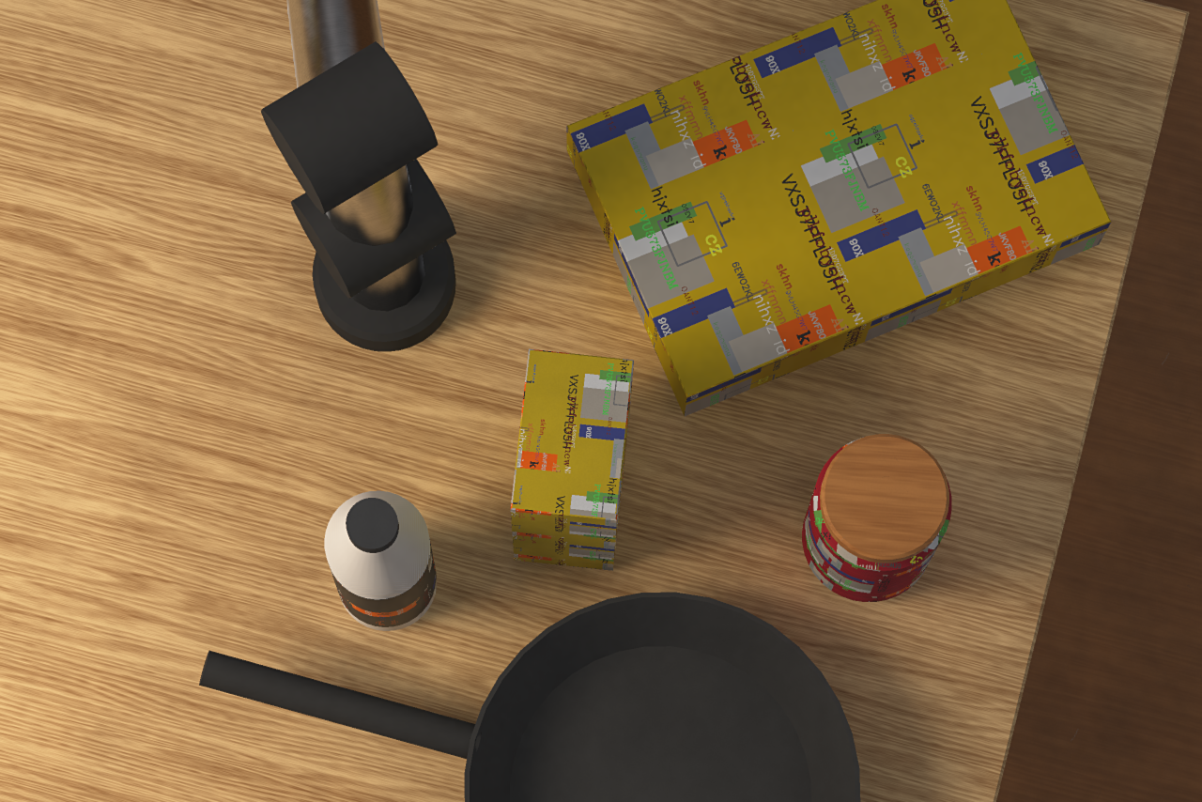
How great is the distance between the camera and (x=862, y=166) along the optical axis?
231.7 centimetres

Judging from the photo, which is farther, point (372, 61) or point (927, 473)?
point (927, 473)

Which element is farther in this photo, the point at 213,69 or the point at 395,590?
the point at 213,69

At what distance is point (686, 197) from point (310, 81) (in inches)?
13.61

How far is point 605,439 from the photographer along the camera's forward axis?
216.4cm

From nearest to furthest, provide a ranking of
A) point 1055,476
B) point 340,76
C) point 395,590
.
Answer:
point 340,76 < point 395,590 < point 1055,476

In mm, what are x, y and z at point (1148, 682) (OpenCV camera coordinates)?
(445, 228, 3006)

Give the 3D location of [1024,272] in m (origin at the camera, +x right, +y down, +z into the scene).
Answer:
(0.268, -0.081, 2.349)

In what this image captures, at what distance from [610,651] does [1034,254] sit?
361 mm

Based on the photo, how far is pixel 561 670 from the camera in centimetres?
228.7

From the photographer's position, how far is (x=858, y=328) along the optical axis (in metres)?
2.299

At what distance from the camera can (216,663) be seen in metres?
2.224

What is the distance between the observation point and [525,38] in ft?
7.845

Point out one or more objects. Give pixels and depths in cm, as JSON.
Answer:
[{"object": "box", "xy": [571, 459], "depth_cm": 216.1}, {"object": "bottle", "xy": [381, 560], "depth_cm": 214.7}]

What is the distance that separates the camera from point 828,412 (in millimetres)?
2338

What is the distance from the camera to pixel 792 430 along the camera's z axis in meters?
2.335

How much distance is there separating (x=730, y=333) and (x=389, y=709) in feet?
1.027

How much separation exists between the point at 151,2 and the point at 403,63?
168mm
